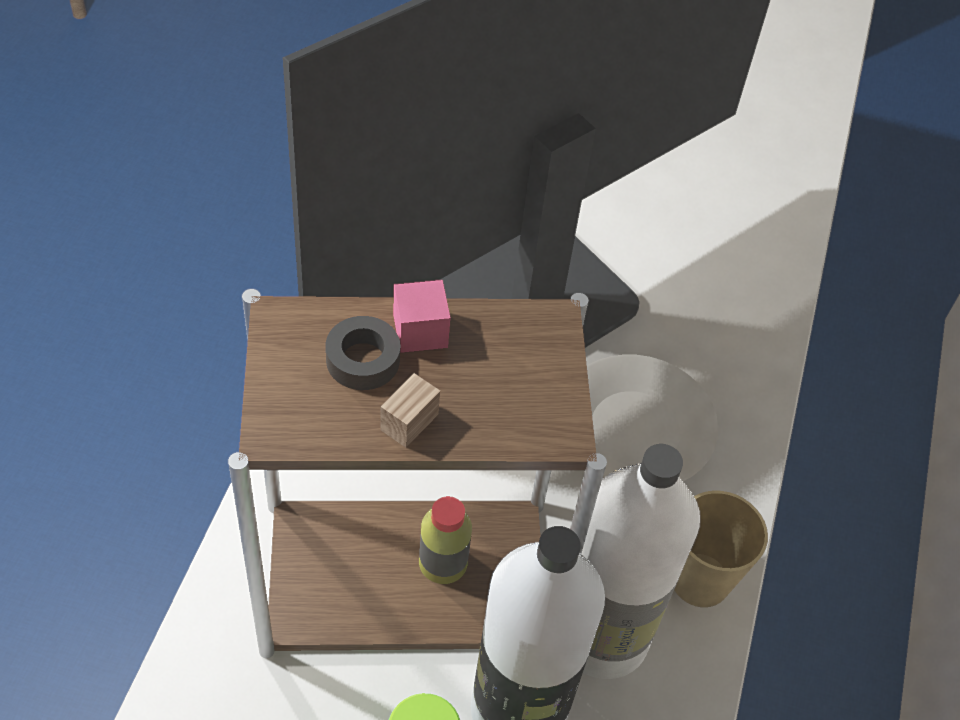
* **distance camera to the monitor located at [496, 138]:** 1.19 meters
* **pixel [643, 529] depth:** 1.01 meters
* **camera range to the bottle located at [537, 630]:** 0.97 meters
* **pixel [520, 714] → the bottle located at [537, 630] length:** 0.15 meters
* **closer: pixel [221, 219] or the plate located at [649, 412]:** the plate located at [649, 412]
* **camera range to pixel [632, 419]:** 1.38 meters
